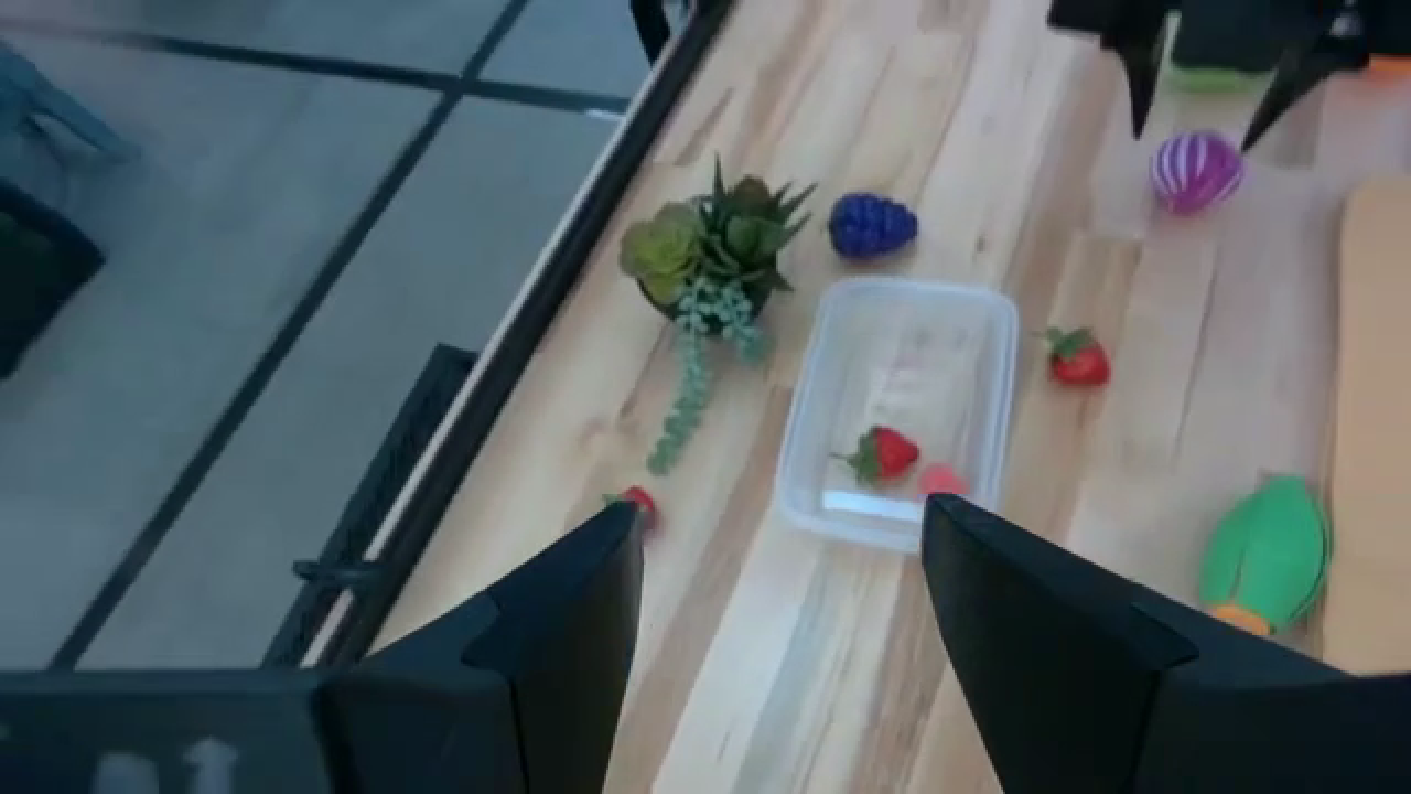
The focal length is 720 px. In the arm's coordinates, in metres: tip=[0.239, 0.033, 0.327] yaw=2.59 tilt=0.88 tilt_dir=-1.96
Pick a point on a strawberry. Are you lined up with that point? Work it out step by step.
Strawberry: pixel (1081, 367)
Spot straight below the gripper: (851, 730)
Gap right in the image ≈ 0.160 m
Gap up in the image ≈ 0.198 m
Image right, in the arm's axes = (cos(yaw), sin(yaw)) = (cos(2.59), sin(2.59)) = (-0.852, 0.524)
Image up, in the arm's axes = (-sin(yaw), cos(yaw)) = (-0.524, -0.852)
Move = gap right × image right + gap up × image up = 0.160 × (-0.852, 0.524) + 0.198 × (-0.524, -0.852) = (-0.240, -0.085) m
New position = tip + move = (0.239, 0.033) + (-0.240, -0.085) = (-0.001, -0.052) m
Length of the move = √((-0.240)² + (-0.085)²) = 0.255 m
Lined up (within 0.02 m)? 0.255 ≥ 0.02, so no
